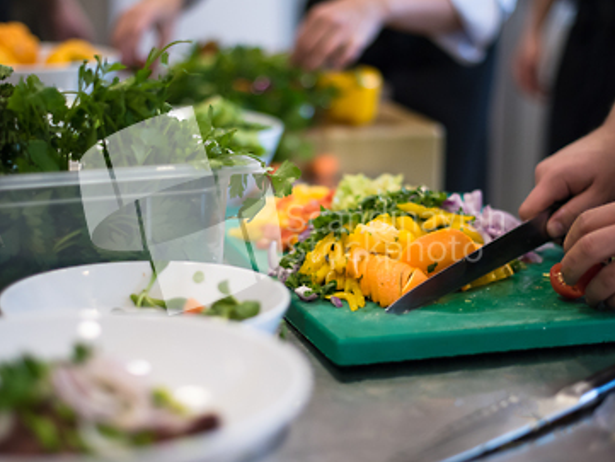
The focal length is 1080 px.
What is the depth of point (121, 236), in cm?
83.9
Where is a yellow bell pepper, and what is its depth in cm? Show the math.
Pixel: (353, 94)
Endpoints: (350, 123), (358, 67)
Apparent size = √((358 − 350)² + (123 − 67)²) = 57 px
Physical size ≈ 9.6 cm
Distance from the camera = focal length × physical size ÷ apparent size = 1080 × 9.6 ÷ 57 = 181.9 cm
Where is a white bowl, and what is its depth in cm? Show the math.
Pixel: (133, 278)
Endpoints: (4, 292), (287, 292)
Apparent size = 287 − 4 = 283 px
Physical size ≈ 21.6 cm
Distance from the camera = focal length × physical size ÷ apparent size = 1080 × 21.6 ÷ 283 = 82.4 cm
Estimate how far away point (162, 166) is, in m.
0.819
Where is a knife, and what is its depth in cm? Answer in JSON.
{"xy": [528, 413], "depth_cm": 74.8}
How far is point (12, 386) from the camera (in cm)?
60.3
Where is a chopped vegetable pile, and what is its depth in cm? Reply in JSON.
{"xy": [62, 410], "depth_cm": 60.3}
